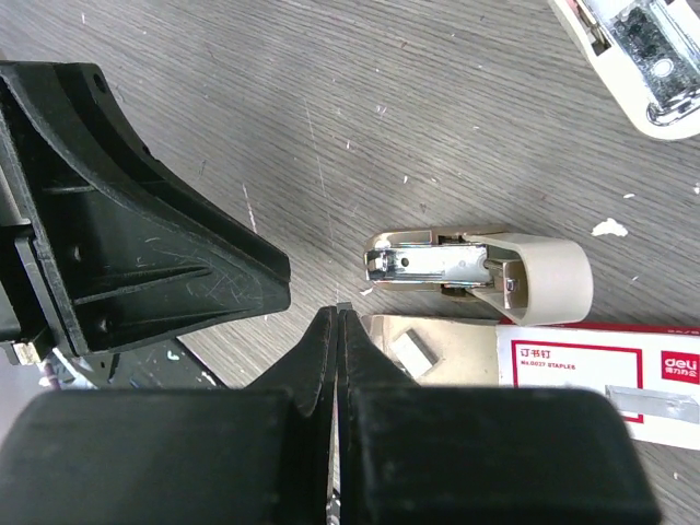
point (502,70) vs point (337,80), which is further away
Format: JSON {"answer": "point (337,80)"}
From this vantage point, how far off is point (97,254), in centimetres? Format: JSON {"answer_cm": 15.1}
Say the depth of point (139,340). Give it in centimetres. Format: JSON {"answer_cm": 16.3}
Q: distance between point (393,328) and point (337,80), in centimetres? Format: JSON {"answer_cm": 12.1}
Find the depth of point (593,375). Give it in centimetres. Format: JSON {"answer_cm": 15.3}
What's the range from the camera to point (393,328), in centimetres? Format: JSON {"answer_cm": 20.4}
